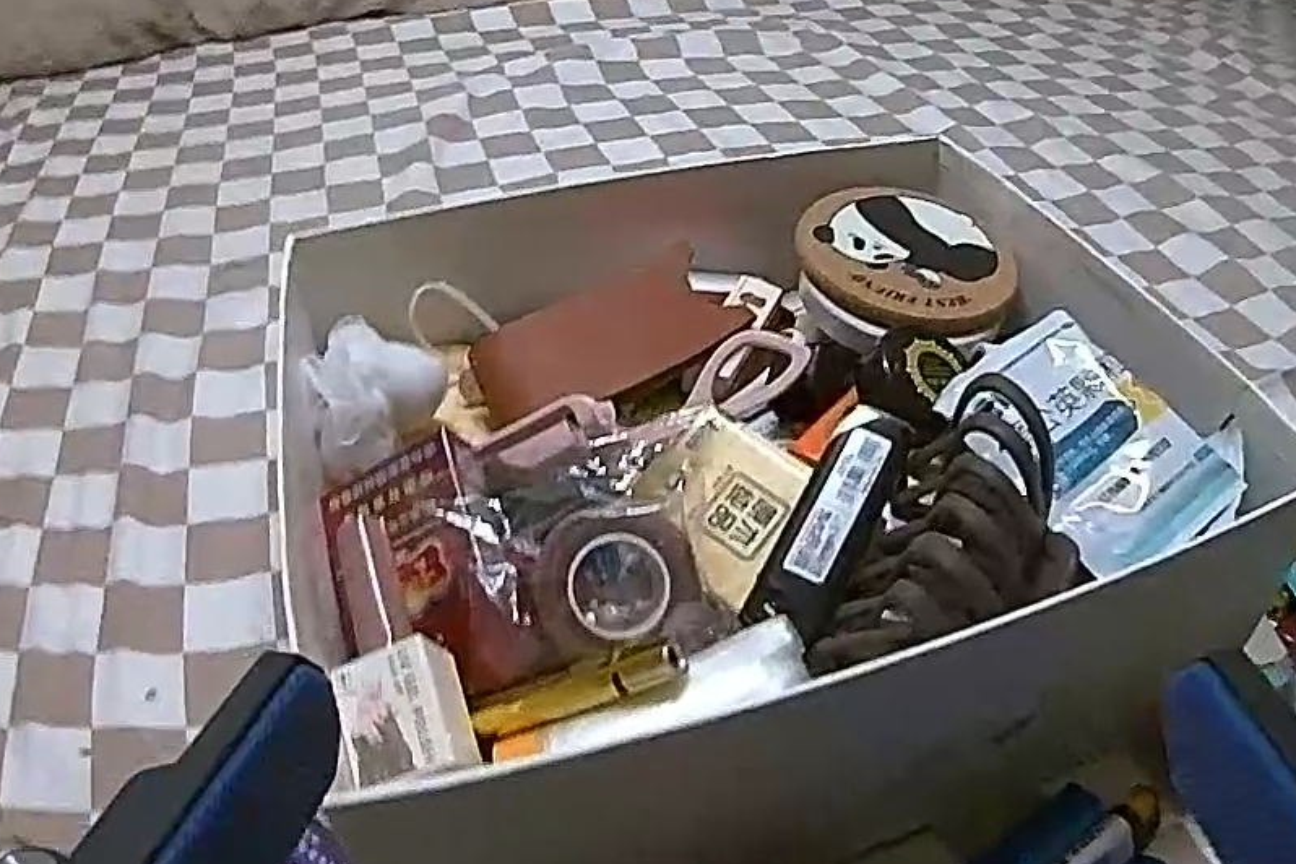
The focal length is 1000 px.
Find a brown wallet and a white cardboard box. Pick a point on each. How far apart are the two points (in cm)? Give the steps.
Brown wallet: pixel (613, 336), depth ≈ 37.1 cm
White cardboard box: pixel (775, 791), depth ≈ 24.0 cm
Difference across the image ≈ 13.4 cm
Depth difference = 37.1 - 24.0 = 13.1 cm
Straight-line distance = √(difference across the image² + depth difference²) = √(13.4² + 13.1²) = 18.7 cm
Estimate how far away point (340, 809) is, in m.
0.184
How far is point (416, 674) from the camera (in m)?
0.245
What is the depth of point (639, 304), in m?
0.380
